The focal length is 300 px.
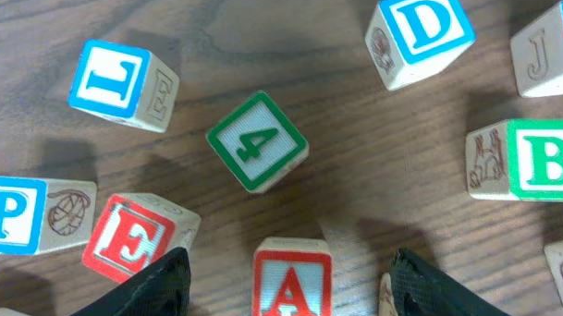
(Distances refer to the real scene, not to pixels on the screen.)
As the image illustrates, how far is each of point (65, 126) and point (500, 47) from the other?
22.5 centimetres

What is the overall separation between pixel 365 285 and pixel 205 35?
0.483 feet

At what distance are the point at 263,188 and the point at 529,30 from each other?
137 millimetres

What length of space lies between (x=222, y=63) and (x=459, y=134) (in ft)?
0.402

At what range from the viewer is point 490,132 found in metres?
0.121

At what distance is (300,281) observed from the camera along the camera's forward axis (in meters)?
0.110

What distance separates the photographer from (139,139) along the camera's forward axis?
153 millimetres

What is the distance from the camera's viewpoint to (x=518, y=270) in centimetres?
13.3

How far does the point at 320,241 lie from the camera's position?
5.21 inches

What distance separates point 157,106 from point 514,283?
7.14 inches

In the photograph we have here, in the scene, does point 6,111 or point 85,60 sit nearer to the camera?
point 85,60

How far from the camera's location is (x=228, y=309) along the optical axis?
0.461 feet

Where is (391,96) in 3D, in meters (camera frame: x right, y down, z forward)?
(0.054, -0.030, 0.146)

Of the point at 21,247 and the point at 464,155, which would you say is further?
the point at 464,155

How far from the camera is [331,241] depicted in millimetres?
141

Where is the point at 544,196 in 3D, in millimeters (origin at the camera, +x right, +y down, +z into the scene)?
(97, 14, 107)

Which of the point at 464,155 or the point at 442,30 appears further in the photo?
the point at 464,155

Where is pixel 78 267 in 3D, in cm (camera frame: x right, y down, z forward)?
(-10.0, 5.4, 14.8)

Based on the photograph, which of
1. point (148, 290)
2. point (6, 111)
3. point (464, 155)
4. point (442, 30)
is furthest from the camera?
point (6, 111)

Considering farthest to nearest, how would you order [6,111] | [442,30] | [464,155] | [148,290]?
1. [6,111]
2. [464,155]
3. [442,30]
4. [148,290]

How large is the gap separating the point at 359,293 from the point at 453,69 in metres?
0.117

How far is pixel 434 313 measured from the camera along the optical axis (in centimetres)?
6.8

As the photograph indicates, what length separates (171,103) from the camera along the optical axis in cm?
15.1
